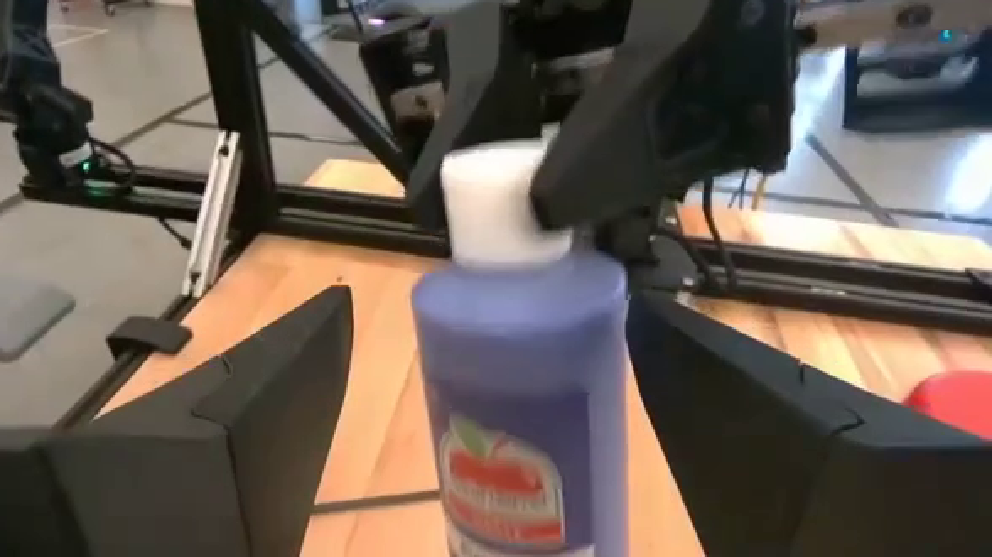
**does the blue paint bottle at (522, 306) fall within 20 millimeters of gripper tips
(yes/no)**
yes

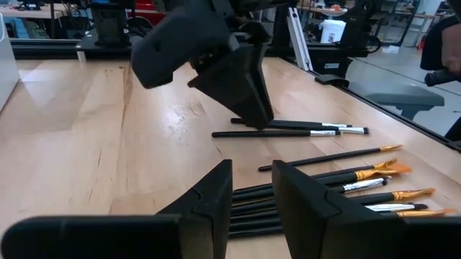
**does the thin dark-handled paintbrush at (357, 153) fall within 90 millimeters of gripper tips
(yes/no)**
no

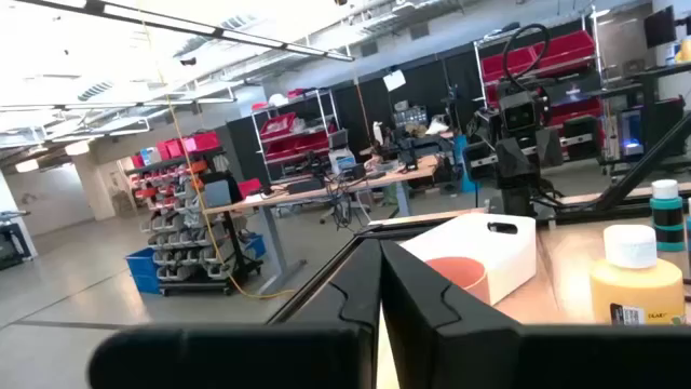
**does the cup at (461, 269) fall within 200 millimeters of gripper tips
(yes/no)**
no

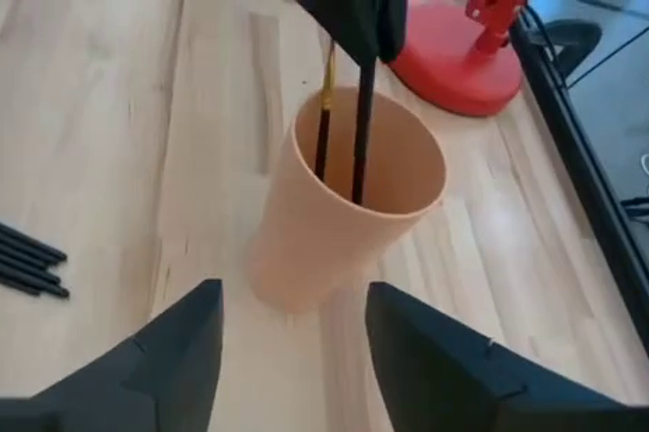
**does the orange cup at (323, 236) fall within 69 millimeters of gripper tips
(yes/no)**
no

